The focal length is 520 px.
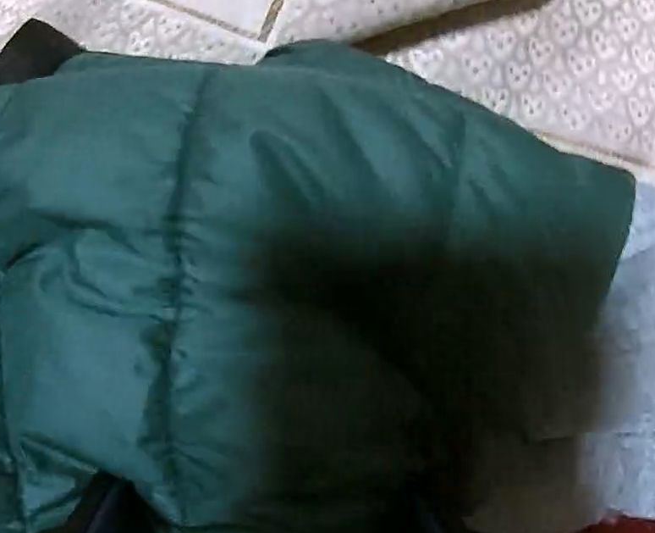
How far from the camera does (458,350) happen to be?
110mm

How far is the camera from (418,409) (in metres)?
0.11

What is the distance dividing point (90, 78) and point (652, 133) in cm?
21.0

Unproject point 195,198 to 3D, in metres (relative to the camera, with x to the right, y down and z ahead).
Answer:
(-0.025, -0.013, 0.097)

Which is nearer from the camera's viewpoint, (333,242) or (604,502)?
(333,242)

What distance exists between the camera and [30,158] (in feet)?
0.33

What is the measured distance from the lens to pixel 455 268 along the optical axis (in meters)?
0.10

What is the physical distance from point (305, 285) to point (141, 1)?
0.495 ft

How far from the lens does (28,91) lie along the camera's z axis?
0.363ft

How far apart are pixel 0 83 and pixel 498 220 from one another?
0.573 feet

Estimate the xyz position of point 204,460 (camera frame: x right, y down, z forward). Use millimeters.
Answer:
(-23, 37, 91)

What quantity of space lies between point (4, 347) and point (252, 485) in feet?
0.22

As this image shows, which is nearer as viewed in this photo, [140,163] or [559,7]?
[140,163]

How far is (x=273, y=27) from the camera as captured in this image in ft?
0.56

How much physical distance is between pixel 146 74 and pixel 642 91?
191 millimetres

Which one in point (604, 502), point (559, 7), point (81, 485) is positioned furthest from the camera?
point (559, 7)

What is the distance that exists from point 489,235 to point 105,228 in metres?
0.08

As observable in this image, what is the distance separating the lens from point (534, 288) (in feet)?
0.35

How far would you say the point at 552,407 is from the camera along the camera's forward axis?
0.394ft

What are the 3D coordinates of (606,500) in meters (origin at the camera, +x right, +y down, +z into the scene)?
(0.092, 0.070, 0.137)

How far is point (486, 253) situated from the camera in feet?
0.34

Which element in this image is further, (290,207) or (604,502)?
(604,502)

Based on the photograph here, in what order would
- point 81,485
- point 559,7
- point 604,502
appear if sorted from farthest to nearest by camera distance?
point 559,7, point 604,502, point 81,485
